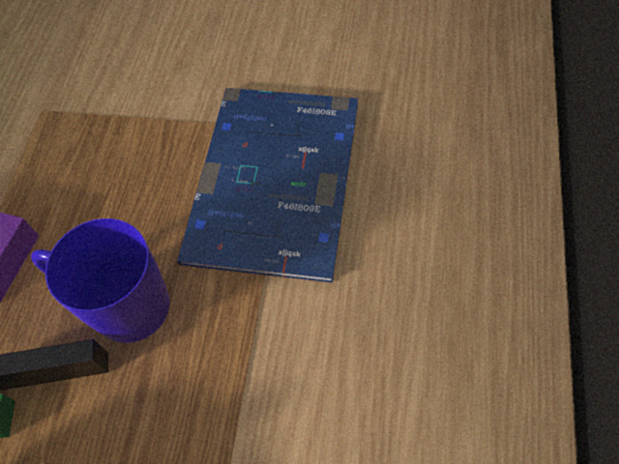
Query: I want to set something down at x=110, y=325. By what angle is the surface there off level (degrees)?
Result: 86°.
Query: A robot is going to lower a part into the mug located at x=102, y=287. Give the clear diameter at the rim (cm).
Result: 8.8 centimeters.
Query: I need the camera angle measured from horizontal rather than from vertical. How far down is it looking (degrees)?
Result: 61°.
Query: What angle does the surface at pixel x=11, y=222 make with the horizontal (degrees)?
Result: 0°.
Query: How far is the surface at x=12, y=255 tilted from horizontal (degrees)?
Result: 90°.
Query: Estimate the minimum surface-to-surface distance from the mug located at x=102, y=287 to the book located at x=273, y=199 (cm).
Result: 2.4 centimeters.
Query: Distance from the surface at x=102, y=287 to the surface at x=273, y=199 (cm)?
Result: 20.1 centimeters.
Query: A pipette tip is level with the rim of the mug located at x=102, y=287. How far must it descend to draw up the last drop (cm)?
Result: 9.4 centimeters.
